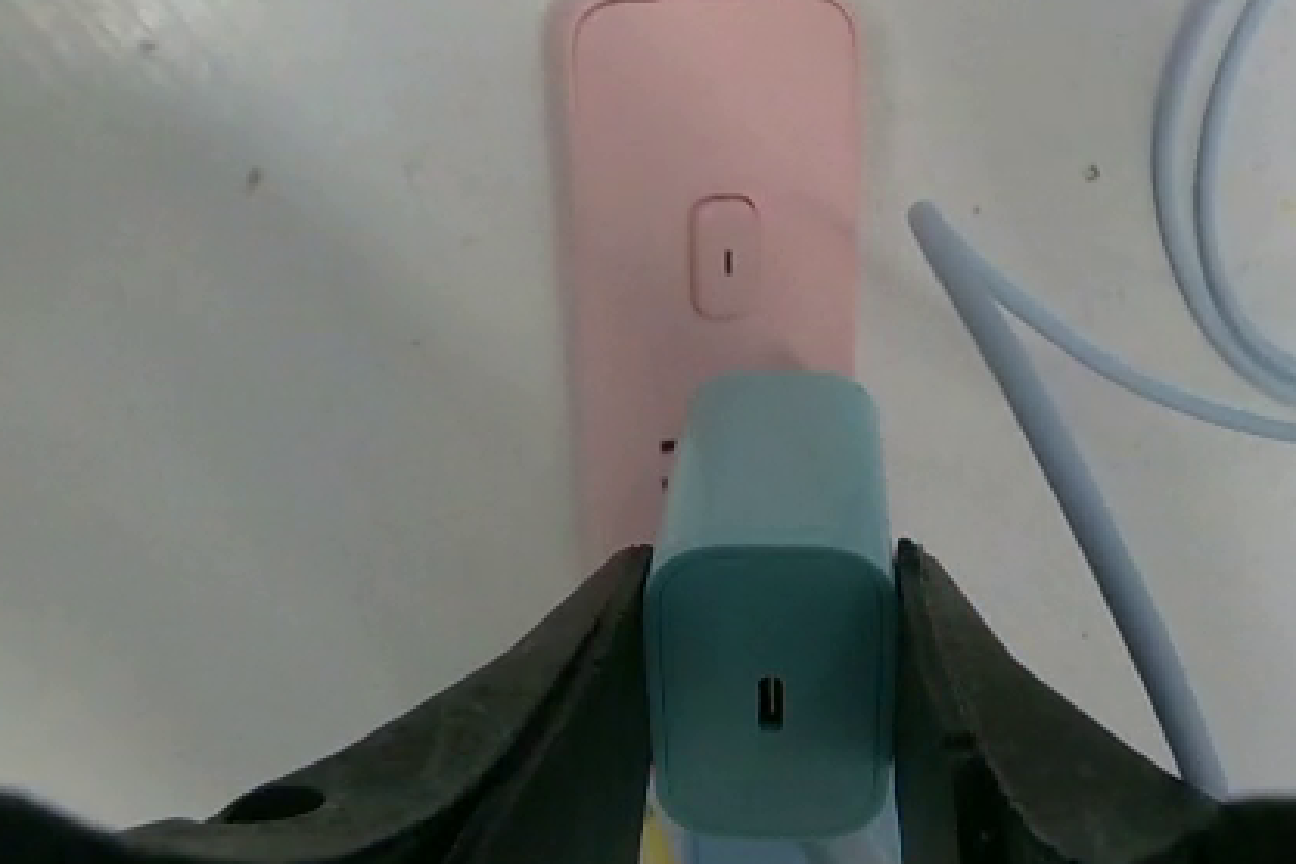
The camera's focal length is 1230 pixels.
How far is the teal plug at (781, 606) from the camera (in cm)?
13.4
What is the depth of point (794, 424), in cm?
15.9
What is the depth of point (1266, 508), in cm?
26.5
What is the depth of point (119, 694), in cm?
21.5
